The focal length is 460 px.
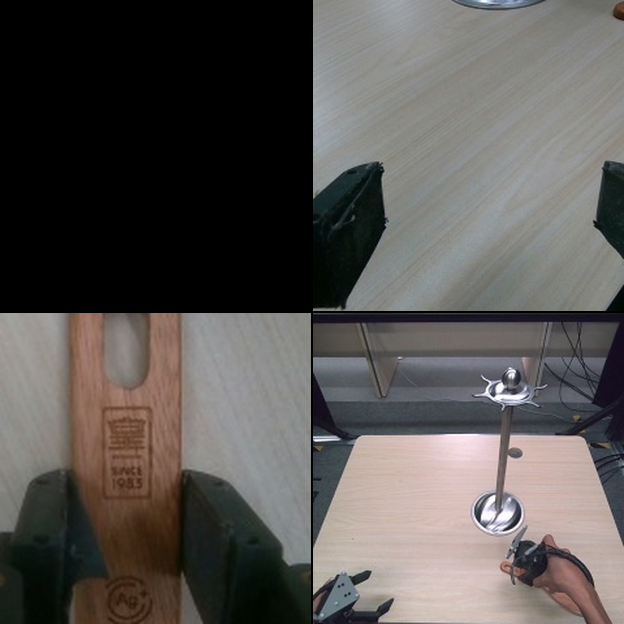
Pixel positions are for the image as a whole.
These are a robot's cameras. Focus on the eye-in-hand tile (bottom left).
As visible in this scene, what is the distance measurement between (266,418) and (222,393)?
13 mm

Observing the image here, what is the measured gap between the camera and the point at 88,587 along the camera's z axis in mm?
87

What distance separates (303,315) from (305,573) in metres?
0.07

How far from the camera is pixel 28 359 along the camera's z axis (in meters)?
0.10

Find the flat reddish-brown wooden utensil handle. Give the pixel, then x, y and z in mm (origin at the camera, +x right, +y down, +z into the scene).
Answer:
(128, 435), at (-5, -6, 86)

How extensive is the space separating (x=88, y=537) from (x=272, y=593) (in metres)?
0.03

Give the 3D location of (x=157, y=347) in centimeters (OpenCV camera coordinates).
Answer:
(0.0, -2.3, 8.6)

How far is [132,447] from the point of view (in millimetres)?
86

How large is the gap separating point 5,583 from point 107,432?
34 millimetres

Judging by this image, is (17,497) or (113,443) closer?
(113,443)

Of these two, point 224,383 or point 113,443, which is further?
point 224,383

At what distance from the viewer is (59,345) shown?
105 millimetres

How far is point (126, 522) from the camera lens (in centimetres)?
8.7

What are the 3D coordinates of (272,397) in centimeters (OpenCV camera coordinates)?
(2.8, -1.7, 11.6)

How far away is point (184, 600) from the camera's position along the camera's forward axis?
0.10 metres

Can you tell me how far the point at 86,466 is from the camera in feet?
0.28

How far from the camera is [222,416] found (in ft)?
0.37

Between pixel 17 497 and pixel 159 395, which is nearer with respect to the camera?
pixel 159 395
